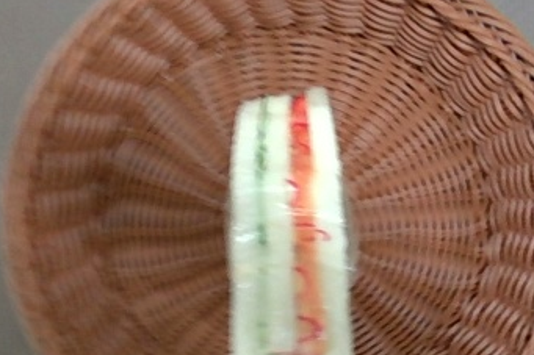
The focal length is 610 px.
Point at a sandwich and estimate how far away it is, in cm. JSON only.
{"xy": [290, 244], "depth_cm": 24.5}
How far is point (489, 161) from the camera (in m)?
0.326
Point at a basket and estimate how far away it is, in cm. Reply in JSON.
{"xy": [472, 147], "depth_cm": 33.3}
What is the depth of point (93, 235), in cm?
34.5
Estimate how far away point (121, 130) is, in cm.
33.7
